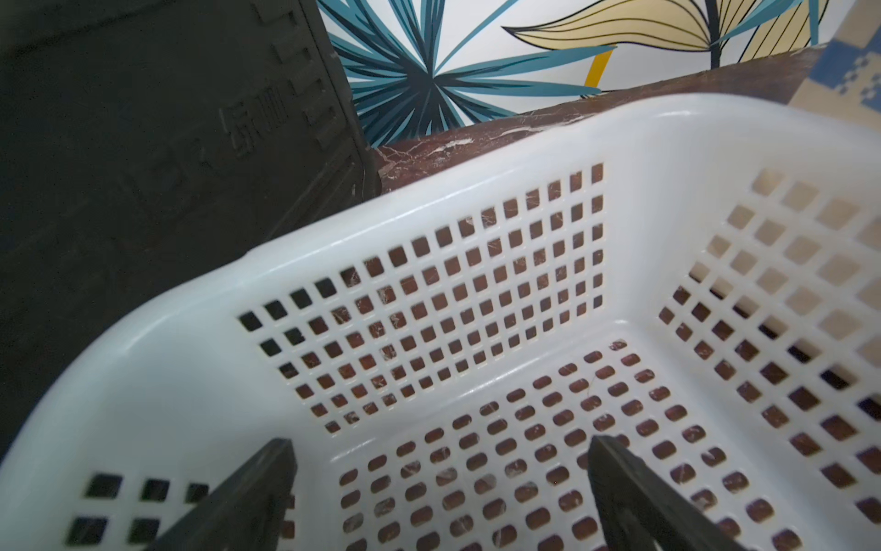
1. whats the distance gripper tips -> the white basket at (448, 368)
7.0 cm.
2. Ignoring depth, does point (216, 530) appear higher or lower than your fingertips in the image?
Lower.
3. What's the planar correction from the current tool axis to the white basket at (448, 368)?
Right by 0.4 cm, then down by 2.8 cm.
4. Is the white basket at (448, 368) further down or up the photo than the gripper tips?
Up.
